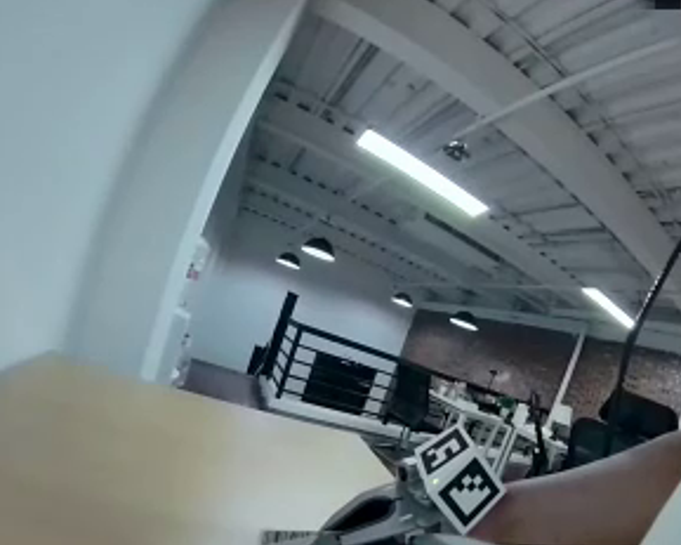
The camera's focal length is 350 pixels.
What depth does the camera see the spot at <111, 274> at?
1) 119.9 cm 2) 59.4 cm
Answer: 1
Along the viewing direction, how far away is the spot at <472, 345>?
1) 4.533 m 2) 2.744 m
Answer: 1
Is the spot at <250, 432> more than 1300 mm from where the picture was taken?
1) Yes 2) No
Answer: 2
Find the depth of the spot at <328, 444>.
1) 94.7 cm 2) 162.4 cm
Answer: 1
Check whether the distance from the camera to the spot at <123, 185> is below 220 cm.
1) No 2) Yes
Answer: 2
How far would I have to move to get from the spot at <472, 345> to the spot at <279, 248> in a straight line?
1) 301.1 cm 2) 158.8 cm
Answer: 1
